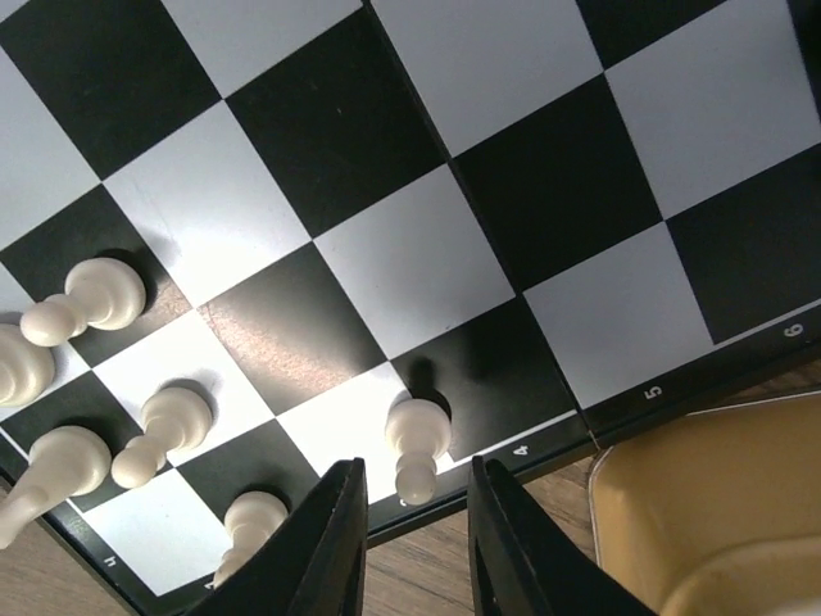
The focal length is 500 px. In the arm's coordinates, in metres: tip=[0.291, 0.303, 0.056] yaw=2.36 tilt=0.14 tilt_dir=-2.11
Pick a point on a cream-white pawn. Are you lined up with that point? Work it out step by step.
Cream-white pawn: at (104, 298)
Spot straight below the gripper: (416, 476)
Offset right in the image ≈ -0.066 m
Offset up in the image ≈ 0.032 m
Image right, in the arm's axes = (cos(yaw), sin(yaw)) = (cos(2.36), sin(2.36)) = (-0.710, 0.704)
Image up, in the arm's axes = (-sin(yaw), cos(yaw)) = (-0.704, -0.710)
Move = offset right * image right + offset up * image up = -0.066 * (-0.710, 0.704) + 0.032 * (-0.704, -0.710) = (0.024, -0.069) m
Target = tip + move = (0.291, 0.303) + (0.024, -0.069) = (0.315, 0.234) m
Length of the move = sqrt(0.024^2 + (-0.069)^2) = 0.073 m
Lined up (within 0.02 m)? 0.073 >= 0.02, so no
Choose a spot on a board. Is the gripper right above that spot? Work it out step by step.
Board: at (529, 214)
Spot straight below the gripper: (416, 476)
Offset right in the image ≈ 0.021 m
Offset up in the image ≈ 0.049 m
Image right, in the arm's axes = (cos(yaw), sin(yaw)) = (cos(2.36), sin(2.36)) = (-0.710, 0.704)
Image up, in the arm's axes = (-sin(yaw), cos(yaw)) = (-0.704, -0.710)
Move = offset right * image right + offset up * image up = 0.021 * (-0.710, 0.704) + 0.049 * (-0.704, -0.710) = (-0.049, -0.020) m
Target = tip + move = (0.291, 0.303) + (-0.049, -0.020) = (0.242, 0.283) m
Length of the move = sqrt((-0.049)^2 + (-0.020)^2) = 0.053 m
Lined up (within 0.02 m)? 0.053 >= 0.02, so no
